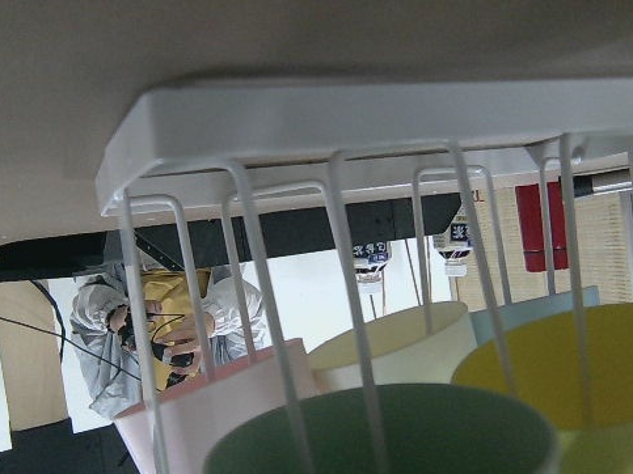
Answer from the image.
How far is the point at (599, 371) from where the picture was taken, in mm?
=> 191 mm.
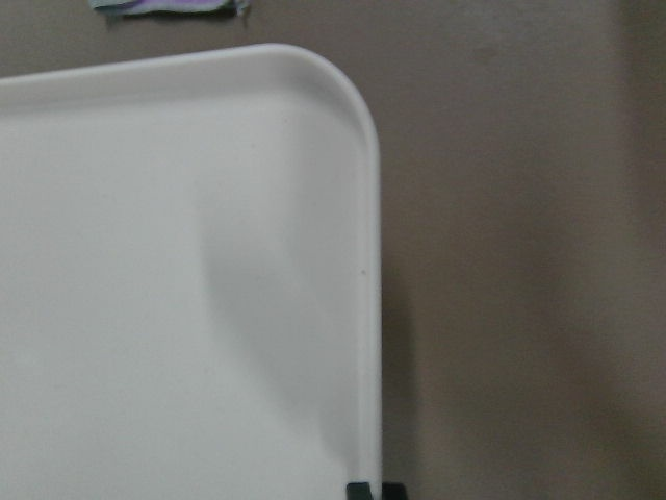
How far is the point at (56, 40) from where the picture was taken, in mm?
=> 362 mm.
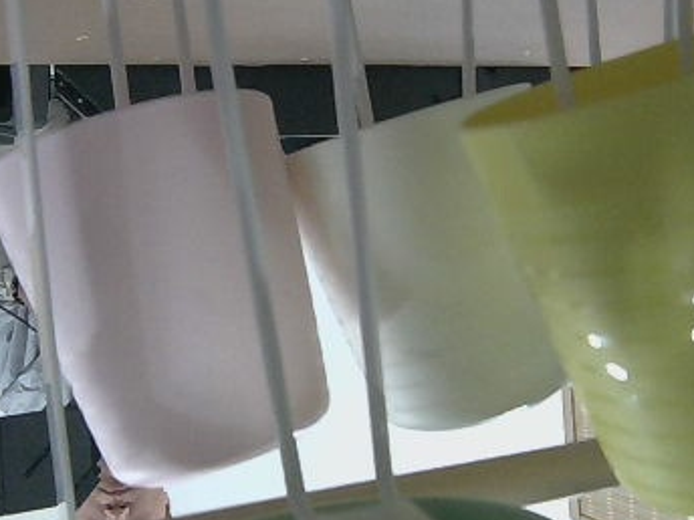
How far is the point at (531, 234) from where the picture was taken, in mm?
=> 167 mm.
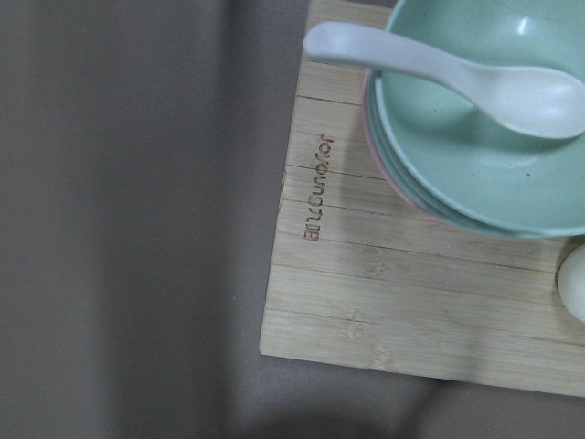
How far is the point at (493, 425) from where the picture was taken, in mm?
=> 314 mm.
